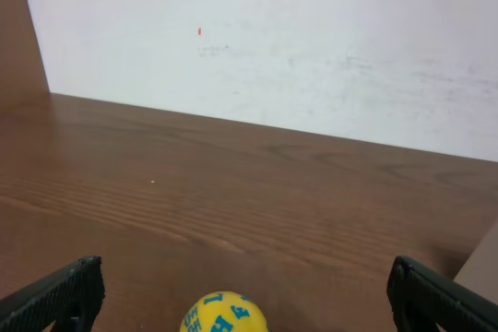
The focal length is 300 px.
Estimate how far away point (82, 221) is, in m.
0.339
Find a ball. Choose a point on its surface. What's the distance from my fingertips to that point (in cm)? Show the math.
Where the fingertips would meet: pixel (239, 272), depth: about 9.5 cm
Ball: pixel (224, 312), depth: about 19.4 cm
Ahead = object depth - fingertip depth = 19.4 - 9.5 = 9.9 cm
Right of the fingertips: about -1.1 cm
Down from the fingertips: about 6.1 cm
Total distance = sqrt(ahead^2 + right^2 + down^2) = sqrt(9.9^2 + (-1.1)^2 + 6.1^2) = 11.7 cm
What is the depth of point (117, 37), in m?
0.587
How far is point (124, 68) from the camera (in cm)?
61.8
